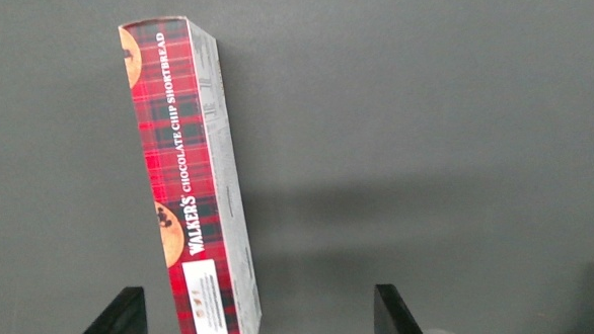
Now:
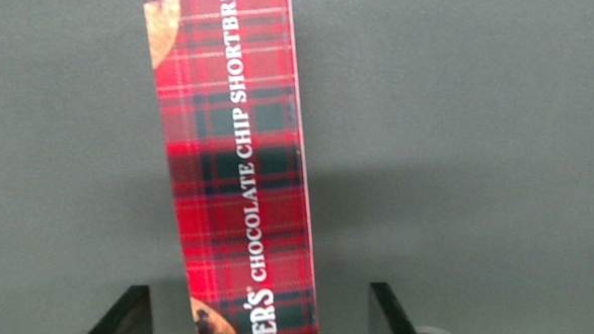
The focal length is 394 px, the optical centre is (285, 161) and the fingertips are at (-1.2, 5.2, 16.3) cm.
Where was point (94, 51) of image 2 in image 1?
[107, 75]
